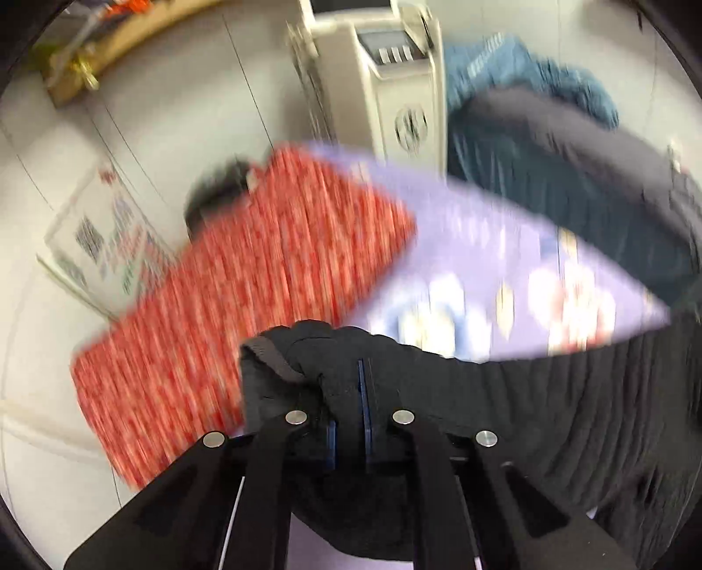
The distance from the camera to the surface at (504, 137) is 0.766 metres.
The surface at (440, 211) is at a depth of 0.400 metres.
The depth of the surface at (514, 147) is 0.752 metres.
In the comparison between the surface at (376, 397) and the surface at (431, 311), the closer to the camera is the surface at (376, 397).
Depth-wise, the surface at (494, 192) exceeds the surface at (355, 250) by 0.645 metres.
